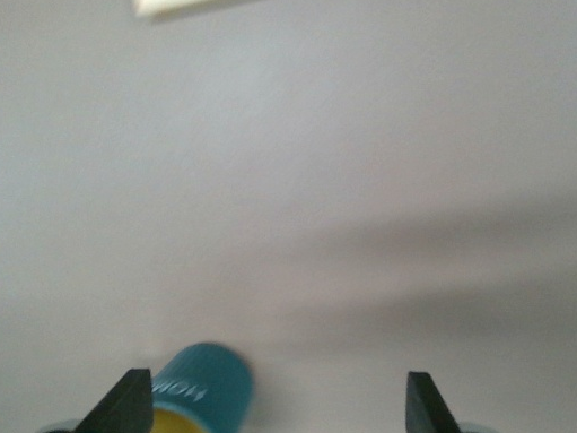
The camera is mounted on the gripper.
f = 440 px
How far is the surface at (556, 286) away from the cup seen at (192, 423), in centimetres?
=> A straight line from the surface at (556, 286) to the cup seen at (192, 423) would be 27.7 centimetres long.
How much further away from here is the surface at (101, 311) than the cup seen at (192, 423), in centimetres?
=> From the viewpoint, the surface at (101, 311) is farther than the cup seen at (192, 423) by approximately 12.9 centimetres.
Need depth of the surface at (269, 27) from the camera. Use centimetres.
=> In camera coordinates, the surface at (269, 27) has a depth of 32.7 centimetres.
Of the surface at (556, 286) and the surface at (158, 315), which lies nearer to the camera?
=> Out of the surface at (556, 286) and the surface at (158, 315), closest to the camera is the surface at (556, 286).
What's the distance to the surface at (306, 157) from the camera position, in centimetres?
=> In camera coordinates, the surface at (306, 157) has a depth of 33.7 centimetres.
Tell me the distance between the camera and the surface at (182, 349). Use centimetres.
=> The z-distance from the camera to the surface at (182, 349) is 37.5 centimetres.
